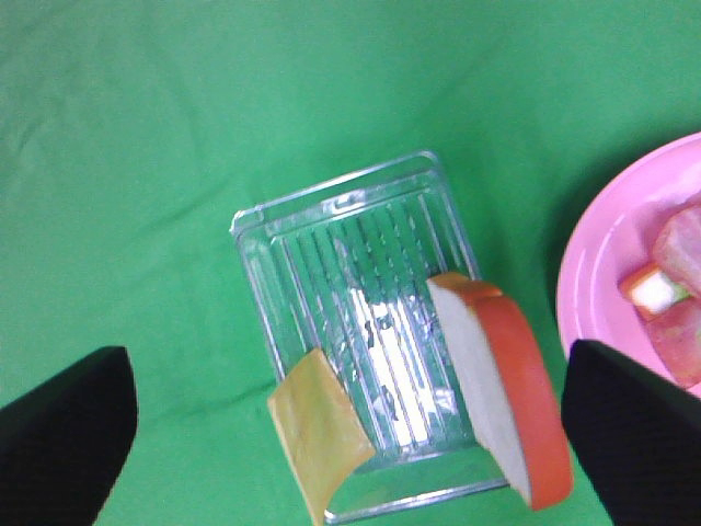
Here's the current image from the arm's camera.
To grasp the bread slice at (493, 347), the jaws have to slide right.
From the end effector fingertips to the round pink plate at (615, 235) it is 272mm.
The gripper's remaining advance to be level with the bread slice at (493, 347) is 92mm.
